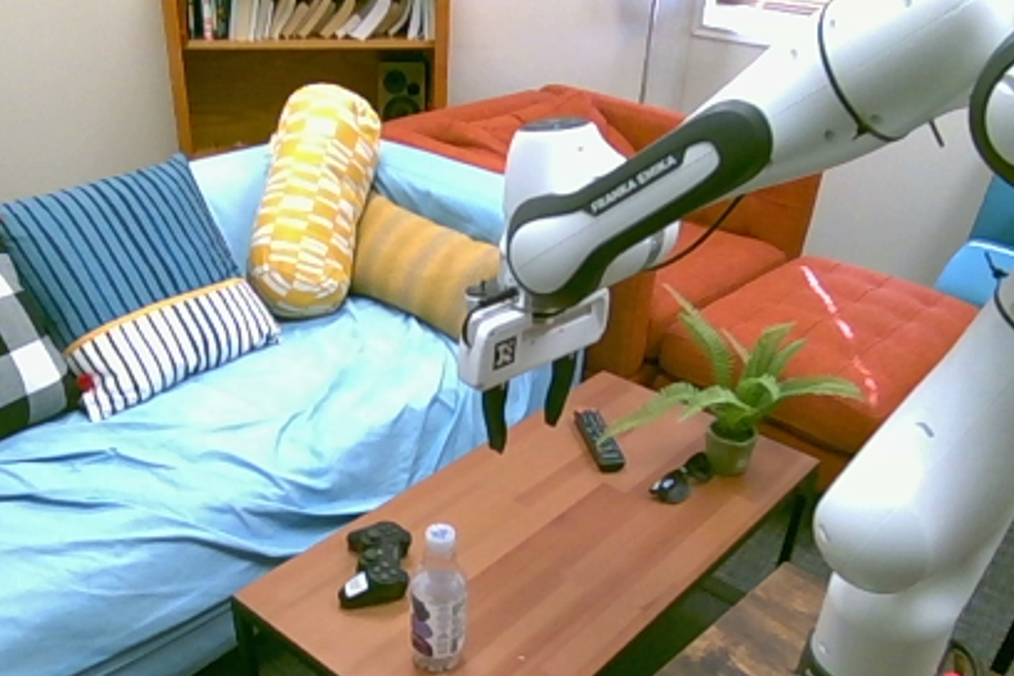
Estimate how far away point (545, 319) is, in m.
1.013
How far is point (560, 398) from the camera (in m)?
1.123
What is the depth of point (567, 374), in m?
1.110
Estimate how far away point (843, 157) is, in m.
0.729
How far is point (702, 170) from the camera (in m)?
0.739
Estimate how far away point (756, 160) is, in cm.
71.9
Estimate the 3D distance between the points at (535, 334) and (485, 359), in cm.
7.4
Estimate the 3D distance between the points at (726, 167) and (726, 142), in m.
0.017
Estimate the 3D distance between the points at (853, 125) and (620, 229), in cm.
18.2
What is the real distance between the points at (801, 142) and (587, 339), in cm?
39.9
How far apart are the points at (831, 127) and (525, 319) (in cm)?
36.6
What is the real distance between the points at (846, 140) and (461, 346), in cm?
41.1
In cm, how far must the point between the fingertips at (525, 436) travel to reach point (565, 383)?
7.4
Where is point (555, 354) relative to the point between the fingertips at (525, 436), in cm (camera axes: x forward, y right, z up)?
-6.4, 2.6, 8.5
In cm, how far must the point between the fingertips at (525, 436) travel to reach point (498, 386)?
11.1
